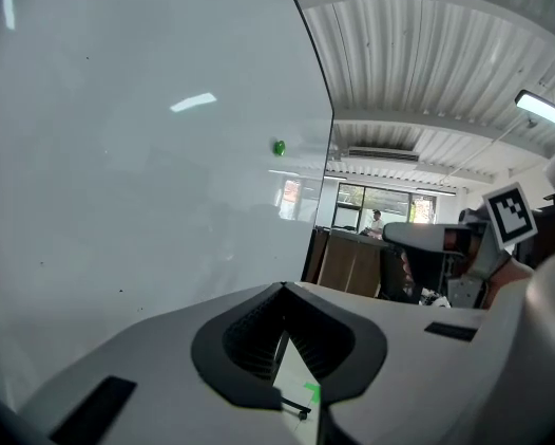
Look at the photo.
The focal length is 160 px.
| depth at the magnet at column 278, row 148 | 28 centimetres |
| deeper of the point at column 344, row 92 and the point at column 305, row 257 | The point at column 344, row 92 |
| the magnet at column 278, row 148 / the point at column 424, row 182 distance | 557 centimetres |
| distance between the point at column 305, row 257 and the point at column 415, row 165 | 331 centimetres |
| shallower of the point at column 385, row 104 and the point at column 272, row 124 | The point at column 272, row 124 |
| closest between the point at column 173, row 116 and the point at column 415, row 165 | The point at column 173, row 116 |
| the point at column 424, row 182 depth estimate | 357 centimetres |
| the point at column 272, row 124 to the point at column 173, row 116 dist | 19 centimetres |
